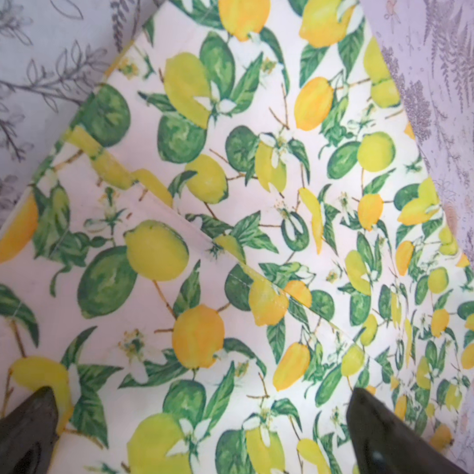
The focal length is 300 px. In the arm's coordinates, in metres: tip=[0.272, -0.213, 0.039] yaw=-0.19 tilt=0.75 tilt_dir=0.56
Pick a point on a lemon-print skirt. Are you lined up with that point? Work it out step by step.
Lemon-print skirt: at (225, 269)
Spot straight below the gripper: (173, 372)
Error right in the image ~ 0.026 m
Error up in the image ~ 0.035 m
Image right, in the arm's axes = (cos(yaw), sin(yaw)) = (cos(-0.19), sin(-0.19)) = (0.982, -0.189)
Image up, in the arm's axes = (-sin(yaw), cos(yaw)) = (0.189, 0.982)
Move = error right * image right + error up * image up = 0.026 * (0.982, -0.189) + 0.035 * (0.189, 0.982) = (0.032, 0.029) m
Target = tip + move = (0.272, -0.213) + (0.032, 0.029) = (0.304, -0.184) m
Length of the move = sqrt(0.032**2 + 0.029**2) = 0.043 m
Lined up (within 0.02 m)? 0.043 >= 0.02, so no
